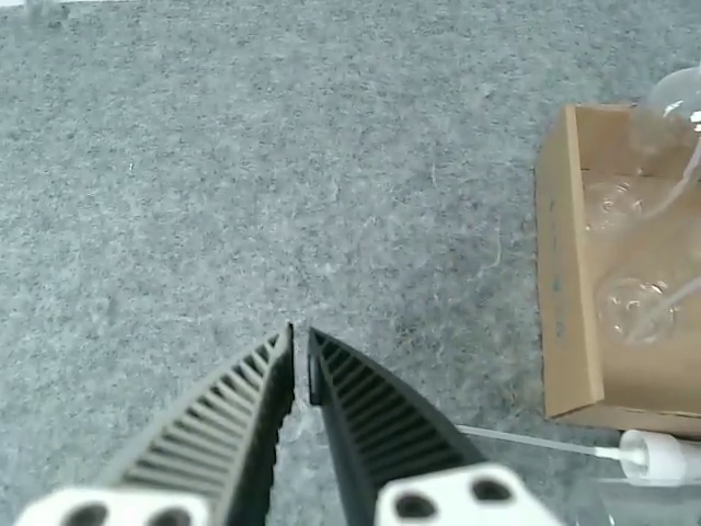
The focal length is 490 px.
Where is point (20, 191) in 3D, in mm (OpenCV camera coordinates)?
(-179, -42, 269)

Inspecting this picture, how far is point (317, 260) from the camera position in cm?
24.8

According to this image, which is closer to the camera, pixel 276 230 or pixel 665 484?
pixel 665 484

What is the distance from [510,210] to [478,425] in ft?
0.356

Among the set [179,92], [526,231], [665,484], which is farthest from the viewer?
[179,92]

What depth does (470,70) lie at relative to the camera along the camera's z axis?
29.1cm

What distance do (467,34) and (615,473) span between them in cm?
25.1

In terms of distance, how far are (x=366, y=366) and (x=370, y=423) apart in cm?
2.0

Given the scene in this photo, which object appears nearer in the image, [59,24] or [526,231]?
[526,231]

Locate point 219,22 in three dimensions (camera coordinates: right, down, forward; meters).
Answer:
(-0.081, -0.154, 0.311)

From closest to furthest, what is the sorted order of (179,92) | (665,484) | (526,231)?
(665,484) → (526,231) → (179,92)

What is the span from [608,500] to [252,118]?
0.839ft

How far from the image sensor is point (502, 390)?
8.76 inches

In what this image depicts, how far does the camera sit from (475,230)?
9.88 inches

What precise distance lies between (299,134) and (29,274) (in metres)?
0.157

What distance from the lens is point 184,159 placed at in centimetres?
27.2

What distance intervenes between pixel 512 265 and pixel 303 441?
12.9 centimetres

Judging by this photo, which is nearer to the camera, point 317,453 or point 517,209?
point 317,453

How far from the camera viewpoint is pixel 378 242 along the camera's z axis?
250 mm

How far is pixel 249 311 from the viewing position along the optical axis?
23.9 centimetres

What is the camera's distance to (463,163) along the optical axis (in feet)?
0.875

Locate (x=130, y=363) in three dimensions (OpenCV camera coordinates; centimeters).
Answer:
(-10.2, 4.4, 23.2)

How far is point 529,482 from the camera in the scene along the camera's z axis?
209 millimetres
